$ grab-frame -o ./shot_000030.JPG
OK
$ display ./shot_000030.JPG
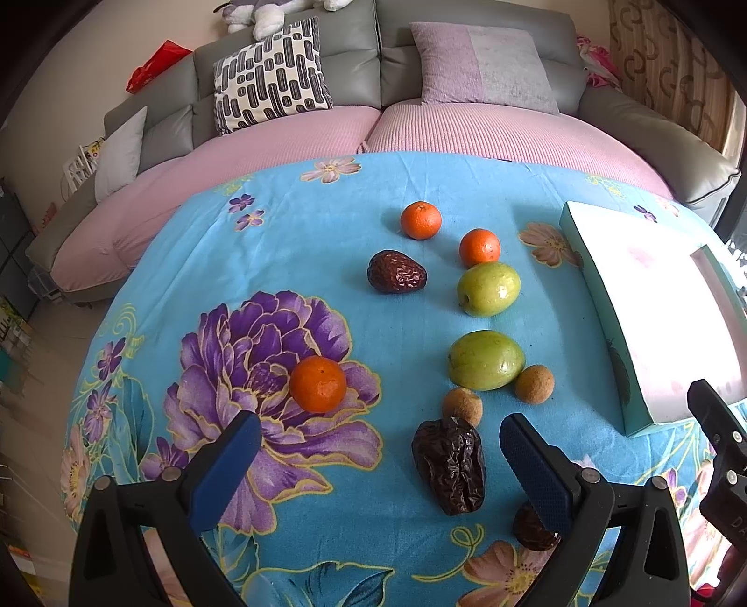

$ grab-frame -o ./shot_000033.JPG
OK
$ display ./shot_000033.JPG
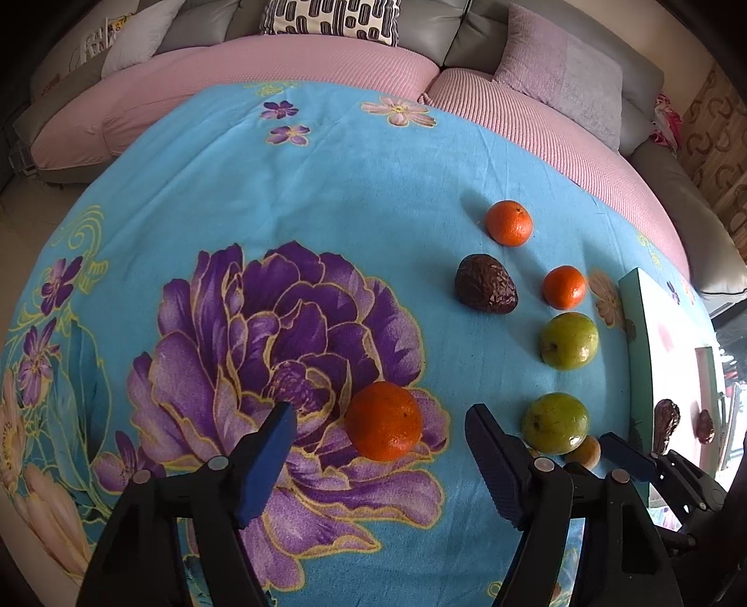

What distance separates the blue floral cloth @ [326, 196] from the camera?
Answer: About 18.6cm
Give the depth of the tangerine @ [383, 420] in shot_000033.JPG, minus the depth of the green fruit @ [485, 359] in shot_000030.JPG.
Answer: -4.1cm
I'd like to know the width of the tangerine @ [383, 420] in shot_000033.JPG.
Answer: About 3.3cm
